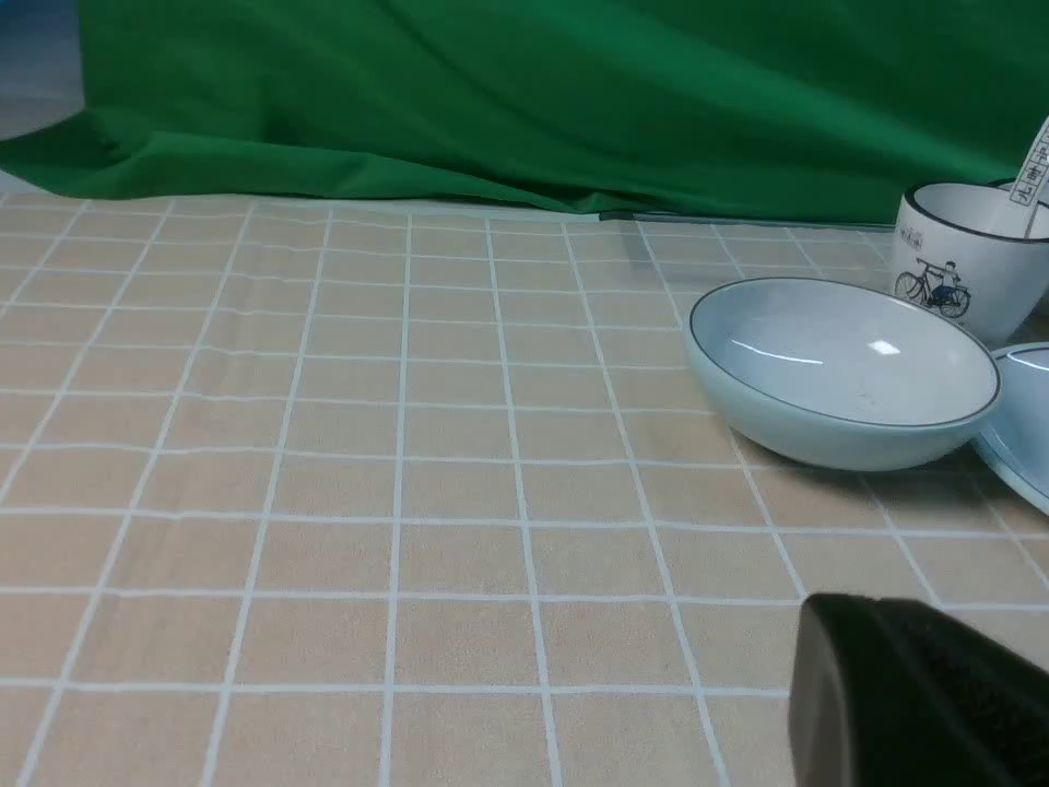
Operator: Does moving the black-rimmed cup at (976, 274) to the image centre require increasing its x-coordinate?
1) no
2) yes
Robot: 1)
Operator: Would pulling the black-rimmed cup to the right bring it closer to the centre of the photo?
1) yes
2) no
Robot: 2)
